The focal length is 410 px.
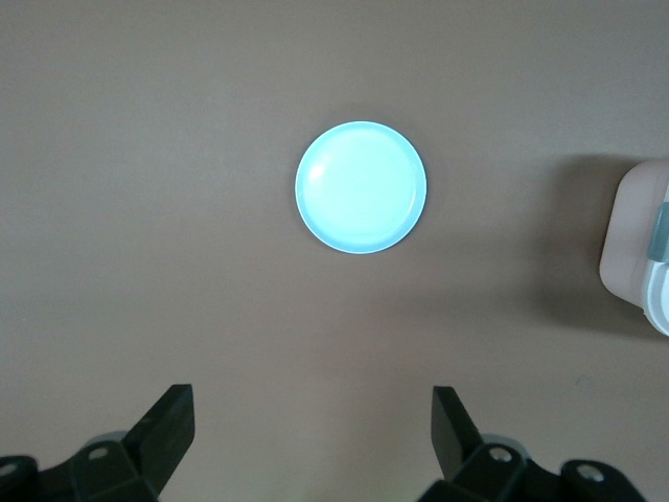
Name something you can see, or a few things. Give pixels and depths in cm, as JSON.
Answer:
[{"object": "blue plate", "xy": [361, 187], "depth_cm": 58.3}]

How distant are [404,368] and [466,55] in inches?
18.28

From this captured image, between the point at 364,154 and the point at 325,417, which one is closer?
the point at 364,154

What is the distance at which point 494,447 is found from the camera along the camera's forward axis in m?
0.112

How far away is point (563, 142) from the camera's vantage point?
56.9cm

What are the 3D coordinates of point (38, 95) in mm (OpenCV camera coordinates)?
(-438, -234, 588)

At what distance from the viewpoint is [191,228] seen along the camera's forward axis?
24.00 inches

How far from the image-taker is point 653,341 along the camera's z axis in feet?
1.996

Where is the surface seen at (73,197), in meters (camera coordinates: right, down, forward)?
(-0.401, -0.089, 0.609)

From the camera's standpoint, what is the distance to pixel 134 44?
571mm

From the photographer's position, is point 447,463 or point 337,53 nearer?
point 447,463

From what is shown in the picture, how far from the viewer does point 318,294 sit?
61.8 centimetres

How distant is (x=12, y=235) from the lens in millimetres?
623

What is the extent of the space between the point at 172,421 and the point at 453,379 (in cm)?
56.7

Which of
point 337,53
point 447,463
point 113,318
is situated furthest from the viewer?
point 113,318

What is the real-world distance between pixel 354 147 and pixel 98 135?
37.9 cm

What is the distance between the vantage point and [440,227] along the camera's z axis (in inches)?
23.41

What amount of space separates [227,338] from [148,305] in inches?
5.22
